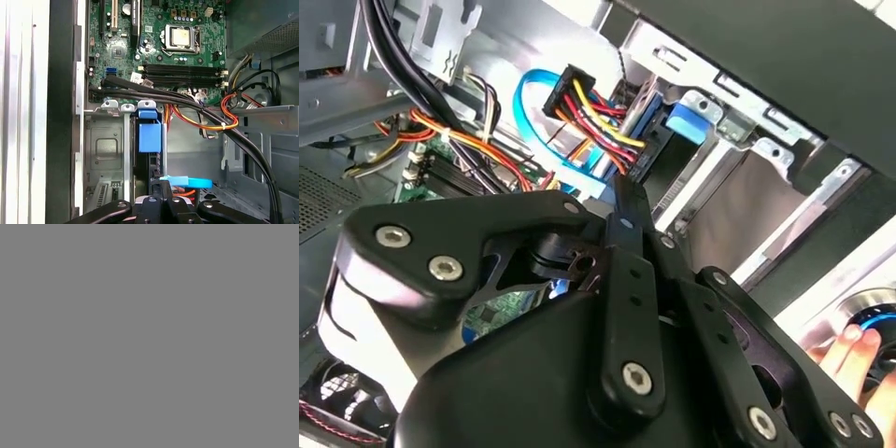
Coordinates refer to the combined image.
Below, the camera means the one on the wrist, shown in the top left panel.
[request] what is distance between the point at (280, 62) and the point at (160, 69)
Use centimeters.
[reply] It comes to 23.5 cm.
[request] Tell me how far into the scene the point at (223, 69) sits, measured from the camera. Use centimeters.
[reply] Its depth is about 32.6 cm.
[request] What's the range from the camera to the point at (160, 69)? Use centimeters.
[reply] 31.5 cm or so.
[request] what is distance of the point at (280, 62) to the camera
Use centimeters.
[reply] 34.9 cm or so.
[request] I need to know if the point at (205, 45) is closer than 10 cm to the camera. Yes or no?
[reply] no
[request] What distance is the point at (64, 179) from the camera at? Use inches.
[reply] Looks like 5.7 in.
